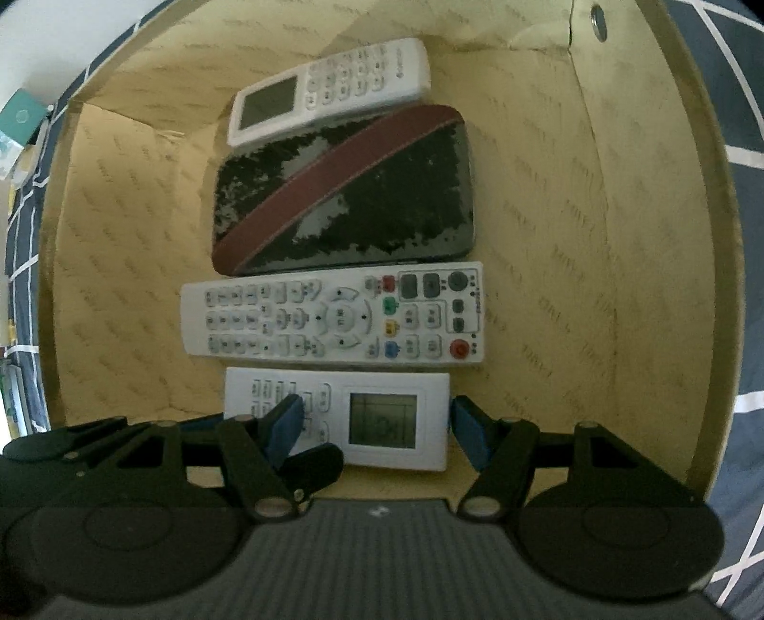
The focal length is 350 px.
How wide should I open the fingers to get around the long white remote seen at (334, 317)?
0.045 meters
closest to cam between the white display remote seen at (330, 88) and the cardboard box?
the cardboard box
Let me check the distance from the white display remote seen at (330, 88) to the cardboard box seen at (621, 239).
0.171 meters
How far back from the lens is the long white remote seen at (334, 317)?
0.165 meters
